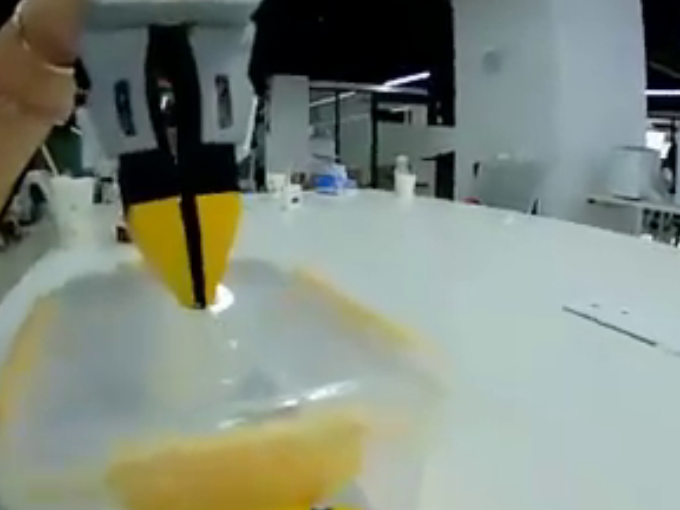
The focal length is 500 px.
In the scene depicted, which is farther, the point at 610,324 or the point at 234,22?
the point at 610,324

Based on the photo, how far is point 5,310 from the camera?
45.3 cm

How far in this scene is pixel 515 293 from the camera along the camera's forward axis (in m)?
0.527

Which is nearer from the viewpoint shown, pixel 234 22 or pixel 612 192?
pixel 234 22

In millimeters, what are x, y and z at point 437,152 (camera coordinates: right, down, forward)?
(848, -893, 4189)

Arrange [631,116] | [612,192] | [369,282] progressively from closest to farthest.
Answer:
1. [369,282]
2. [612,192]
3. [631,116]

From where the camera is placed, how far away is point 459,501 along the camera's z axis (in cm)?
19.3

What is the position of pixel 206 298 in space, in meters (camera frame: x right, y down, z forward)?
(-0.055, 0.018, 0.201)

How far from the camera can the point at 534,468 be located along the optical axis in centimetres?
21.3

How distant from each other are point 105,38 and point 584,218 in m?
3.178

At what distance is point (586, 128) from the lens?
2.829 metres

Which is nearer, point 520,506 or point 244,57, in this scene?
point 520,506

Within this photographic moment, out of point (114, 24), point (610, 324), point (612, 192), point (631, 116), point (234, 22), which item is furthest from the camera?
point (631, 116)

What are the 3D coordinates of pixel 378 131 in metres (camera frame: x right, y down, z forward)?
(0.499, -1.573, 6.159)

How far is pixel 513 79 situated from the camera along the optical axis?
3.052m

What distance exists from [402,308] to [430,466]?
0.259 metres

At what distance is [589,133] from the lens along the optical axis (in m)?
2.841

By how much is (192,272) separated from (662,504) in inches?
9.31

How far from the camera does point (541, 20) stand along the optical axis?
2.725m

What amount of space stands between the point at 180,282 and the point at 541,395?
228 millimetres

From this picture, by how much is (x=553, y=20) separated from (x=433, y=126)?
1.675 metres

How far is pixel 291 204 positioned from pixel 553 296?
3.257 ft

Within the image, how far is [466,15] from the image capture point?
342.9 centimetres
